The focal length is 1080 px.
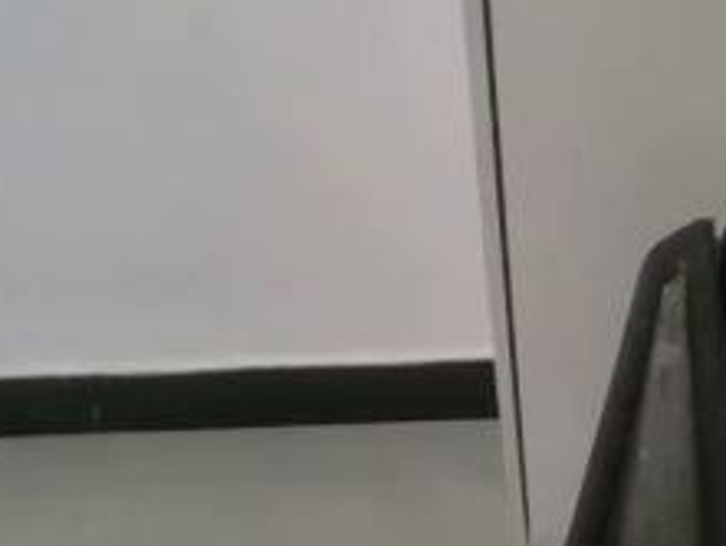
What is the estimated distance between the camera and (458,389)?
1.046 meters

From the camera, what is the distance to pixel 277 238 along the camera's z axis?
3.199ft

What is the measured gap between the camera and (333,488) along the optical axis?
103.3cm

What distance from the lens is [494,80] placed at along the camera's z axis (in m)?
0.522

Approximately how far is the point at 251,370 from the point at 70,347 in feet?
0.527

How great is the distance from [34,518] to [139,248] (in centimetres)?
27.4

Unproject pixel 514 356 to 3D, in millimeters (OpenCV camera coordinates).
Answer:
(90, 50, 641)

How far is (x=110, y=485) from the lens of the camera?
108.3 cm

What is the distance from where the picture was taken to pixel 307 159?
92.0 cm

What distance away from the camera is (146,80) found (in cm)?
89.5

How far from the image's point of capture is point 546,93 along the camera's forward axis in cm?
53.2

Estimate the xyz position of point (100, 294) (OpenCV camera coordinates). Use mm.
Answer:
(-222, 20, 1034)

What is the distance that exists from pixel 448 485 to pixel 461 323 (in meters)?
0.151

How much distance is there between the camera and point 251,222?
0.966m

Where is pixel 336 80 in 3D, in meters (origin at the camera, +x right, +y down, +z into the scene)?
(-0.016, -0.149, 0.872)
